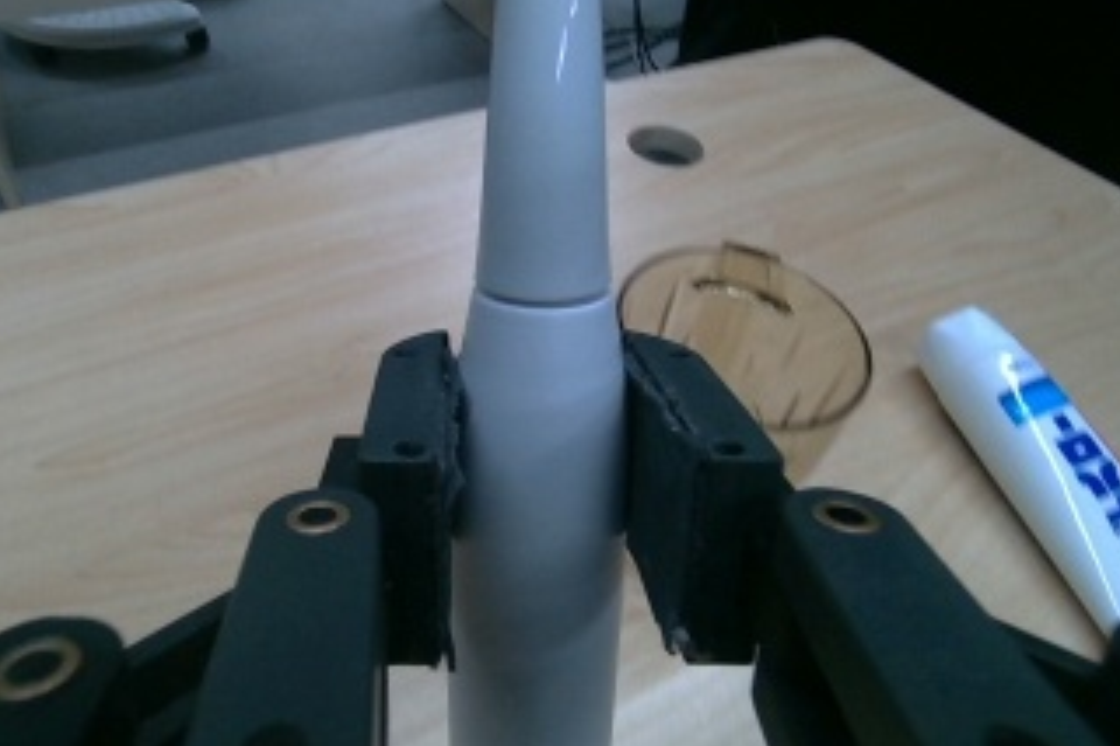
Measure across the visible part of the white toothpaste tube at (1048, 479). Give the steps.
True span: about 4.1 cm
Endpoints: (1015, 503), (1101, 442)
Span in pixels = sqrt((1101 - 1015)^2 + (503 - 442)^2) = 105 px
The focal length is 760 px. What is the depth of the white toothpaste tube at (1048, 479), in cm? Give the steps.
Depth = focal length * true span / span in pixels = 760 * 4.1 / 105 = 29.7 cm
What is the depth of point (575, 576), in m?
0.094
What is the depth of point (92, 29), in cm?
154.3
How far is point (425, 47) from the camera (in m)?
1.766
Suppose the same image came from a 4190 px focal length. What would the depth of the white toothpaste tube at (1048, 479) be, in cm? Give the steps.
Depth = focal length * true span / span in pixels = 4190 * 4.1 / 105 = 163.6 cm
